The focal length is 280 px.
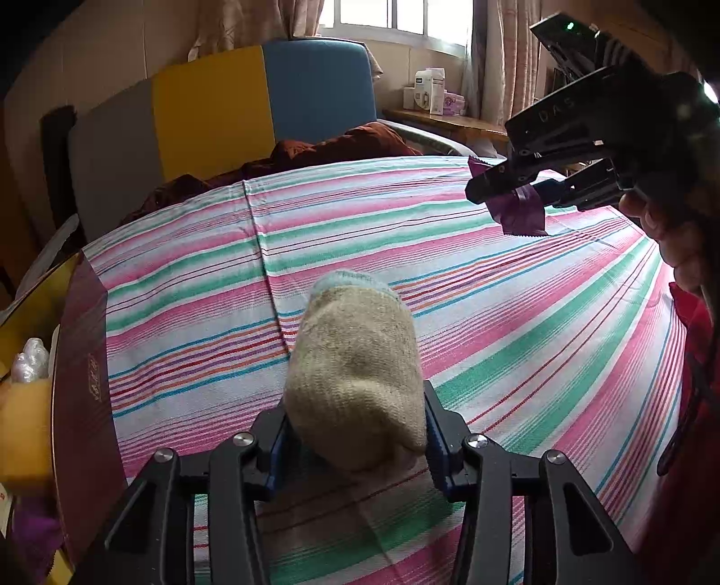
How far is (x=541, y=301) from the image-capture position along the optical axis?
0.579 ft

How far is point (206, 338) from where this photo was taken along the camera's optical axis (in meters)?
0.149

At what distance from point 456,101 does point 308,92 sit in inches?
31.20

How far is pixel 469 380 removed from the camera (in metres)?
0.131

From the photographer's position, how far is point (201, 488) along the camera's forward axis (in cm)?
6.1

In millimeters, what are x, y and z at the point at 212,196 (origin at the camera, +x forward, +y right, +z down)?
(313, -198, -161)

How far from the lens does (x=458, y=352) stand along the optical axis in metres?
0.145

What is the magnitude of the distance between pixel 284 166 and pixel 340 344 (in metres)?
0.631

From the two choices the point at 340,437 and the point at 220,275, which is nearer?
the point at 340,437

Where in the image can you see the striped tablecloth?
[495,315]

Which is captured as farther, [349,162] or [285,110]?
[285,110]

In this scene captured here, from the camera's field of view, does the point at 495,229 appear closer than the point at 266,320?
No

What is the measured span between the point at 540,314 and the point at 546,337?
23 mm

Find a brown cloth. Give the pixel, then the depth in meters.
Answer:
[333,146], 0.471 meters

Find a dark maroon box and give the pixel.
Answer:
(81,383)

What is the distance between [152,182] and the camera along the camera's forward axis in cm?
62.0

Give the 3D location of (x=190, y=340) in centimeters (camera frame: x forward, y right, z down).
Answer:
(14.7, -10.2, 1.6)

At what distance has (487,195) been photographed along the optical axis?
152 mm

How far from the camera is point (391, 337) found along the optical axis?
9.6 centimetres

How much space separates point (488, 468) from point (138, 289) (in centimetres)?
26.6

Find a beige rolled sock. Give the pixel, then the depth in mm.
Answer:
[356, 369], 83 mm
